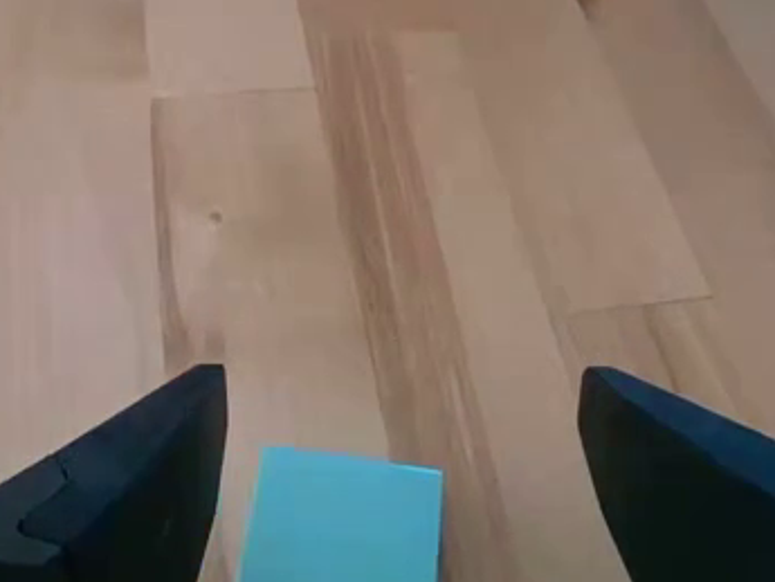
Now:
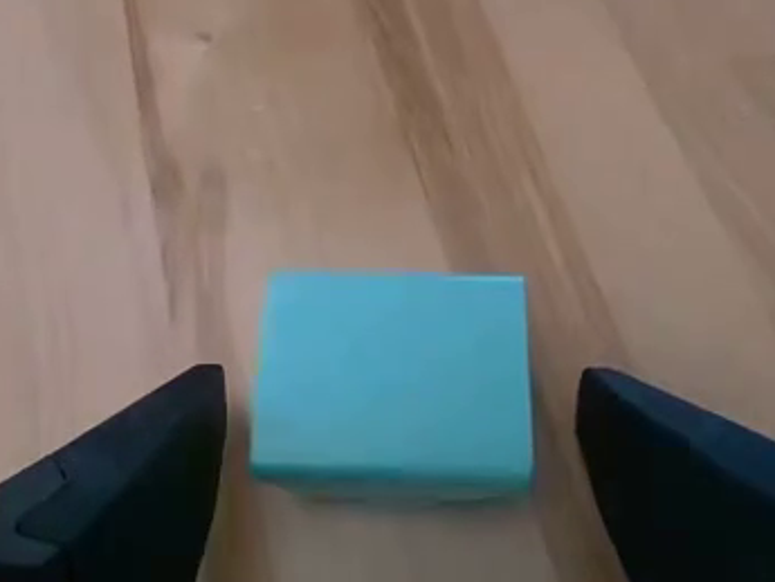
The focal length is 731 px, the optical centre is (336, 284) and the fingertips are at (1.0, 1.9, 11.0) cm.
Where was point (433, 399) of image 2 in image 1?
[370, 561]
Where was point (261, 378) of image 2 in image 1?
[250, 530]
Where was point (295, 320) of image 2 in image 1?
[278, 488]
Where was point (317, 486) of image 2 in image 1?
out of view
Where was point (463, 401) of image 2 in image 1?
[391, 565]
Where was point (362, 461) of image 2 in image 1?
out of view
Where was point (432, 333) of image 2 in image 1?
[374, 512]
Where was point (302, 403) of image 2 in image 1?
[278, 550]
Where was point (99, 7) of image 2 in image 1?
[133, 176]
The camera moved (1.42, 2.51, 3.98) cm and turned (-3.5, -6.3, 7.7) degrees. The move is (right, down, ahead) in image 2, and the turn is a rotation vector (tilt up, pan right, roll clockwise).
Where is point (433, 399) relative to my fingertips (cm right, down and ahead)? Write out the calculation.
In image 1: (370, 561)
Lens distortion: small
Corrected for the turn = (370, 561) rotated by (3.5, 6.3, -7.7) degrees = (483, 502)
Shift in y = 502 - 399 = 103 px
Pixels from centre = 502 - 284 = 218 px
Depth = (focal length · move down - pixels from centre · move ahead) / shift = (731 · 2.51 - 218 · 3.98) / 103 = (1834.81 - 867.64) / 103 = 967.17 / 103 = 9.4 cm
Right of the camera = (x - centre x) · depth / focal length = (433 - 336) · 9.4 / 731 = 1.2 cm
Down from the camera = (y - centre y) · depth / focal length = (399 - 284) · 9.4 / 731 = 1.5 cm
Offset = (right, down, depth) - fingertips = (1.2, 1.5, 9.4) - (1.0, 1.9, 11.0) = (0.2, -0.4, -1.6) cm
Is that point where the fingertips would close? yes
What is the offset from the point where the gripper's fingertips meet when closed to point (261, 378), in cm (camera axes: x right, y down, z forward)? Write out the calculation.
In image 1: (250, 530)
Lens distortion: small
Corrected for the turn = (250, 530) rotated by (3.5, 6.3, -7.7) degrees = (361, 484)
Shift in y = 484 - 378 = 106 px
Pixels from centre = 484 - 284 = 200 px
Depth = (focal length · move down - pixels from centre · move ahead) / shift = (731 · 2.51 - 200 · 3.98) / 106 = (1834.81 - 796) / 106 = 1038.81 / 106 = 9.8 cm
Right of the camera = (x - centre x) · depth / focal length = (261 - 336) · 9.8 / 731 = -1.0 cm
Down from the camera = (y - centre y) · depth / focal length = (378 - 284) · 9.8 / 731 = 1.3 cm
Offset = (right, down, depth) - fingertips = (-1.0, 1.3, 9.8) - (1.0, 1.9, 11.0) = (-2.0, -0.6, -1.2) cm
Is that point where the fingertips would close? maybe
